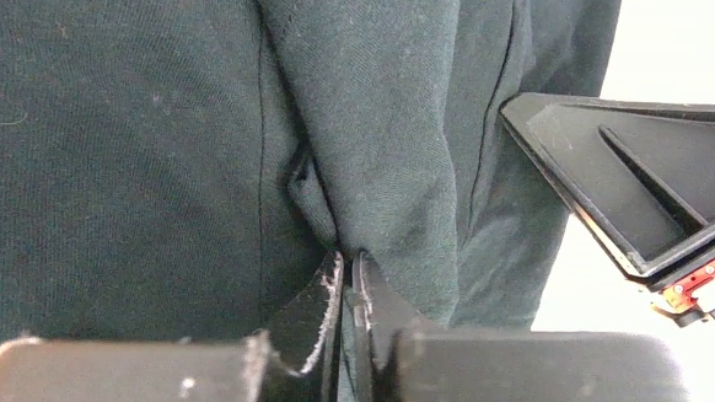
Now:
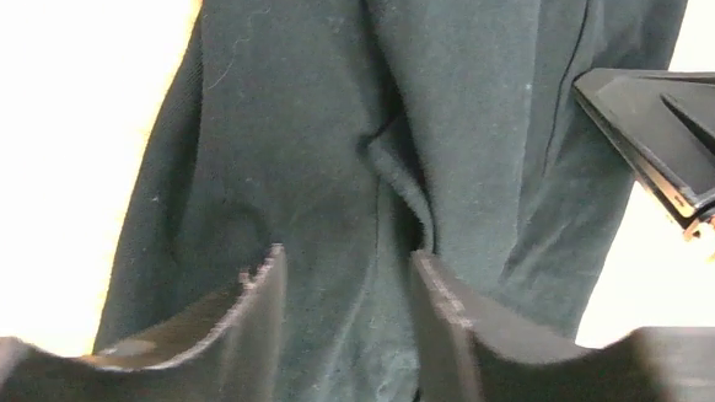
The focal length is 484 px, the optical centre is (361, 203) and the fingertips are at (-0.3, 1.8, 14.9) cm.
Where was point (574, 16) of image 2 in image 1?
[498, 36]
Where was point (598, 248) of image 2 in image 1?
[532, 291]
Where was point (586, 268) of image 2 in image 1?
[519, 313]
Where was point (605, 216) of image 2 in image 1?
[538, 255]
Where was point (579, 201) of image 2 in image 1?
[510, 240]
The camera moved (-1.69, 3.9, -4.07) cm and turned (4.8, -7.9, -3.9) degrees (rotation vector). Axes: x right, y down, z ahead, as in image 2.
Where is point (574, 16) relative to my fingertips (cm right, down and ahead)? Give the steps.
Match in image 1: (498, 36)
Lens distortion: small
Corrected for the turn = (498, 36) rotated by (-4.8, 7.9, 3.9) degrees = (579, 85)
Disparity in y = 85 − 16 = 69 px
Pixels from centre = 85 − 203 = -118 px
Depth = (focal length × move down − pixels from centre × move ahead) / disparity = (484 × 3.9 − (-118) × (-4.07)) / 69 = (1887.6 − 480.26) / 69 = 1407.34 / 69 = 20.4 cm
Right of the camera = (x − centre x) × depth / focal length = (574 − 361) × 20.4 / 484 = 9.0 cm
Down from the camera = (y − centre y) × depth / focal length = (16 − 203) × 20.4 / 484 = -7.9 cm
Offset = (right, down, depth) − fingertips = (9.0, -7.9, 20.4) − (-0.3, 1.8, 14.9) = (9.3, -9.7, 5.5) cm
If I closed now, would that point be between the fingertips? no
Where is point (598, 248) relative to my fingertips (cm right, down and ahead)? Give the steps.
Match in image 1: (532, 291)
Lens distortion: small
Corrected for the turn = (532, 291) rotated by (-4.8, 7.9, 3.9) degrees = (607, 355)
Disparity in y = 355 − 248 = 107 px
Pixels from centre = 355 − 203 = 152 px
Depth = (focal length × move down − pixels from centre × move ahead) / disparity = (484 × 3.9 − 152 × (-4.07)) / 107 = (1887.6 − (-618.64)) / 107 = 2506.24 / 107 = 23.4 cm
Right of the camera = (x − centre x) × depth / focal length = (598 − 361) × 23.4 / 484 = 11.5 cm
Down from the camera = (y − centre y) × depth / focal length = (248 − 203) × 23.4 / 484 = 2.2 cm
Offset = (right, down, depth) − fingertips = (11.5, 2.2, 23.4) − (-0.3, 1.8, 14.9) = (11.8, 0.4, 8.5) cm
If I closed now, would that point be between the fingertips? no
